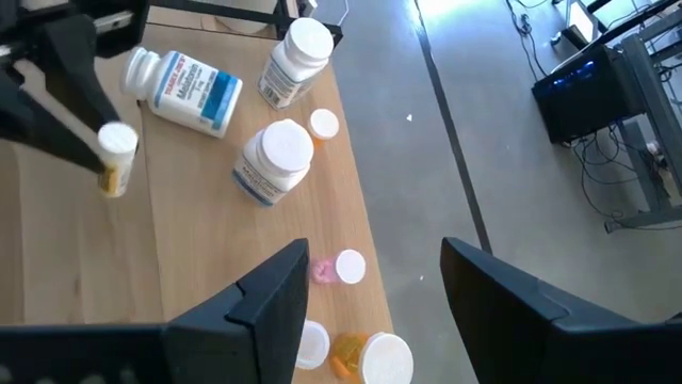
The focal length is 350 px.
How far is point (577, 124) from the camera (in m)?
2.35
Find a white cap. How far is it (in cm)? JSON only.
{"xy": [387, 361], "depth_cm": 25.8}
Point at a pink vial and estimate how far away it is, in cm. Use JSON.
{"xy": [342, 268], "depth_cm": 26.8}
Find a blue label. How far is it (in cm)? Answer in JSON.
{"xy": [218, 99], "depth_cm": 27.6}
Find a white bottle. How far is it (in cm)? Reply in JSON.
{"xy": [190, 91], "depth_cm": 27.1}
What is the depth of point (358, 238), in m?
0.35
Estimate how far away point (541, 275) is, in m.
1.98
